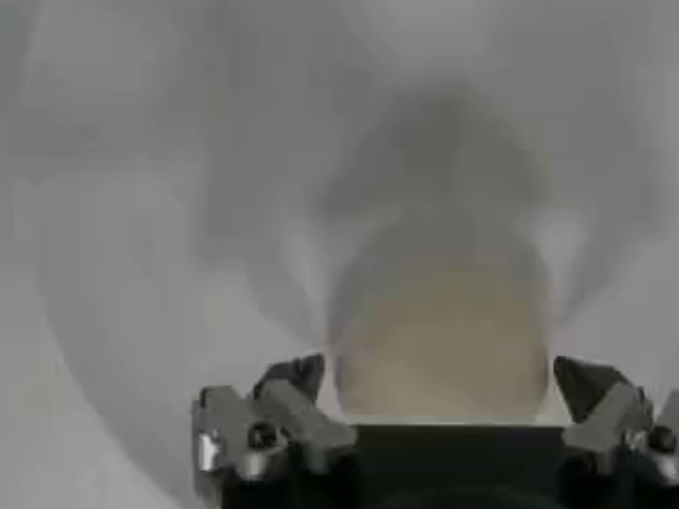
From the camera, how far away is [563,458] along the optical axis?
0.427ft

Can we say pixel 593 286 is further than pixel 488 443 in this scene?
Yes

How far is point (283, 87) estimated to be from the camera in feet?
0.77

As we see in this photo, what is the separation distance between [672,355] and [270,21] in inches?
8.52

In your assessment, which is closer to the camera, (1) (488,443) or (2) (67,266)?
(1) (488,443)

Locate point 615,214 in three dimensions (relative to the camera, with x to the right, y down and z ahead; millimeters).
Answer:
(115, -16, 243)

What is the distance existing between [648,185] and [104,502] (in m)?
0.26

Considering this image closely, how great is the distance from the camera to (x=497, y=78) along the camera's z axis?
0.775 ft

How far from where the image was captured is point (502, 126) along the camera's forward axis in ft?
0.78

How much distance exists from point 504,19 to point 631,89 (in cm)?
6.2

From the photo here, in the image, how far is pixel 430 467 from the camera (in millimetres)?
129

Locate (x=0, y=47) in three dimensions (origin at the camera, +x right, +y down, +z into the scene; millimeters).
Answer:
(-124, -77, 239)

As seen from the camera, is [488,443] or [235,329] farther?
[235,329]

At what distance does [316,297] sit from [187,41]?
0.11 m

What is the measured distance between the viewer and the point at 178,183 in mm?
240

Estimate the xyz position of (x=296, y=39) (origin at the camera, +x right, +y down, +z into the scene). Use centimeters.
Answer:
(-1.6, -8.1, 23.2)

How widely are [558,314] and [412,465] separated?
0.14 m

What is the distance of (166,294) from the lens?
245mm

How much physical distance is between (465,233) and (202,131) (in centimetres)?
10.9

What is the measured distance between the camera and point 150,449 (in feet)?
0.83

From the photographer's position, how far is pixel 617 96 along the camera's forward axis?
0.24 meters
